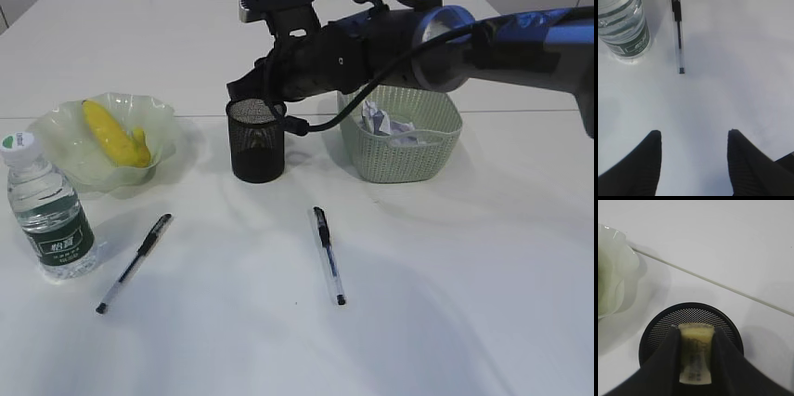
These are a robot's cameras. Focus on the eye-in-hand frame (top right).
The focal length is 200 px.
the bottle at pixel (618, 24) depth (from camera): 0.187m
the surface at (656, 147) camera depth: 0.104m
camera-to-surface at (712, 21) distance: 0.323m
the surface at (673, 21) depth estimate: 0.313m
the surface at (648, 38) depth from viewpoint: 0.273m
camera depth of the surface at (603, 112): 0.289m
